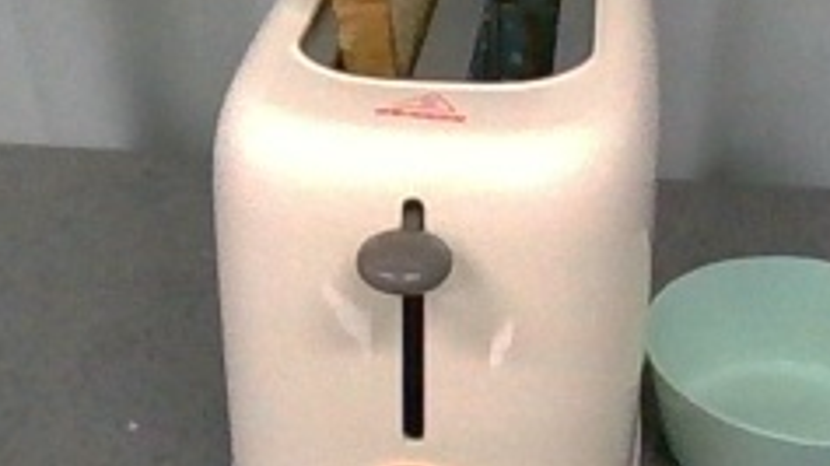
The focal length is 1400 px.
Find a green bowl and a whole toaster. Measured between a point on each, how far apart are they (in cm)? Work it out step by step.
Green bowl: at (814, 383), depth ≈ 55.4 cm
Whole toaster: at (436, 233), depth ≈ 36.8 cm
Difference across the image ≈ 15.3 cm
Depth difference = 55.4 - 36.8 = 18.6 cm
Distance = √(difference across the image² + depth difference²) = √(15.3² + 18.6²) = 24.1 cm
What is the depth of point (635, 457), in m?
0.47
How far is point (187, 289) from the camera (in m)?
0.62
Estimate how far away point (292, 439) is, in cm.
41.5
